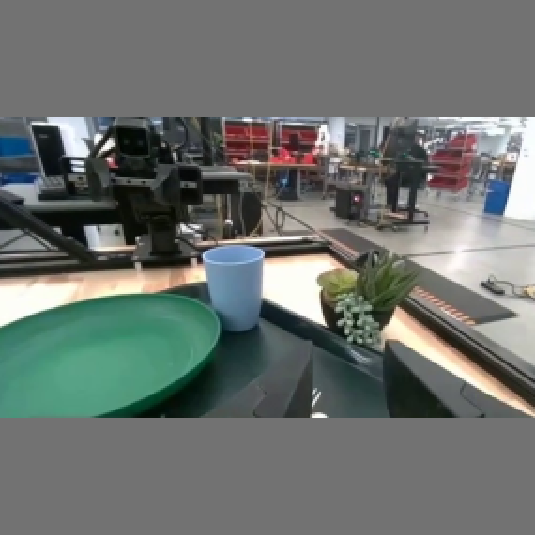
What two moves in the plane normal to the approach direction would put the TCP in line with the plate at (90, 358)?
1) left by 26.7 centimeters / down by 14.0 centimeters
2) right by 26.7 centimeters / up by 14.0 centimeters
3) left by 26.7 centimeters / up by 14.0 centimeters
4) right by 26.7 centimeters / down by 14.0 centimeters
1)
